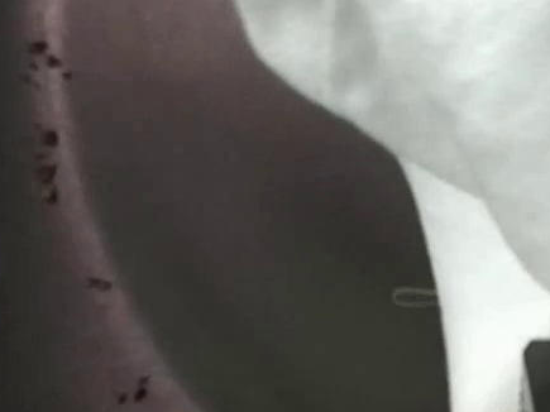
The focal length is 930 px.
Judge whether the surface at (114,287) lies more than 40 cm away from the camera.
Answer: Nope.
What's the distance to the surface at (209,125) from the camera position?
Answer: About 20.0 cm.
Estimate the distance from the camera to the surface at (310,250).
Answer: About 19.7 cm.
How far is the surface at (132,405) from where the picture was taken?
Answer: About 21.4 cm.
